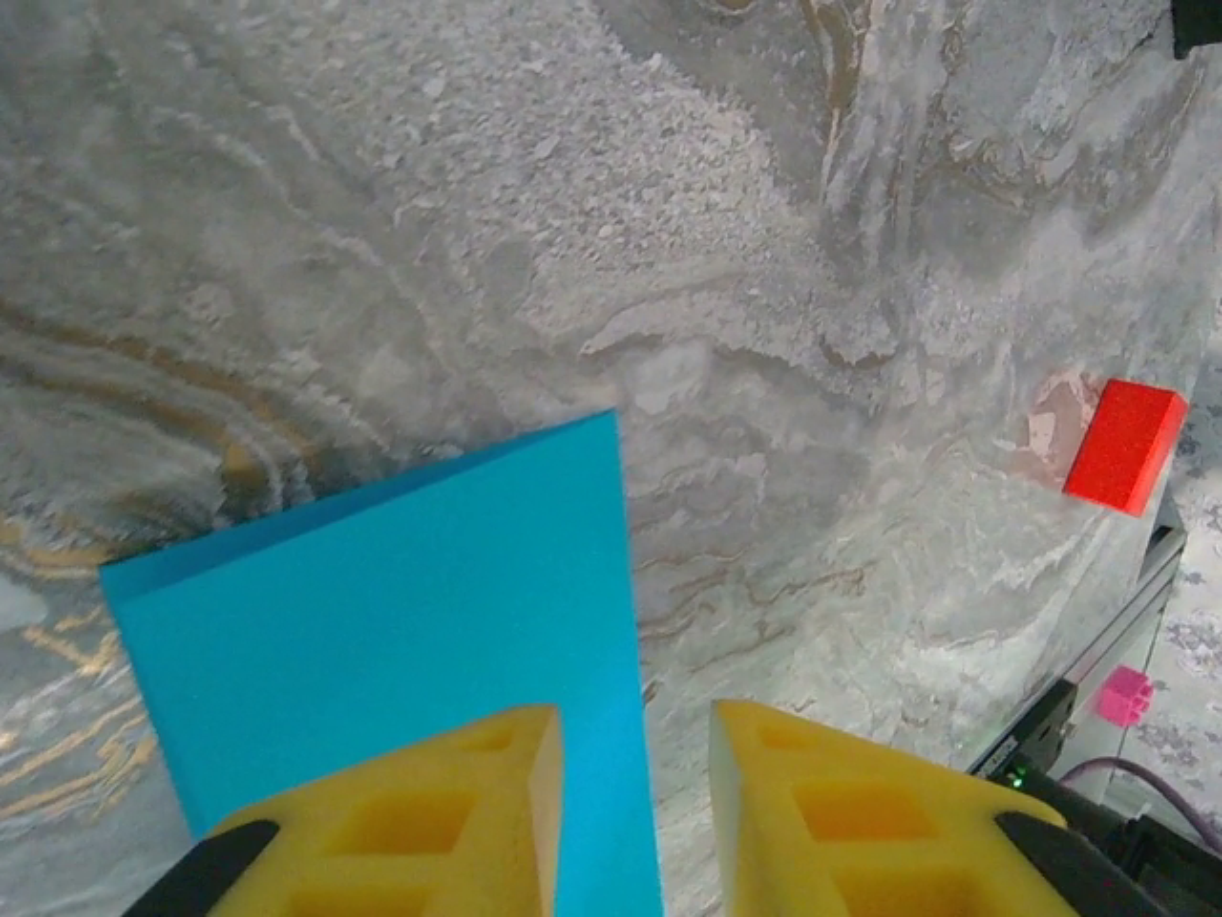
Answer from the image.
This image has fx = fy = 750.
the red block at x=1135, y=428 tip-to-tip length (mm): 58
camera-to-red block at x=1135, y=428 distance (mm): 353
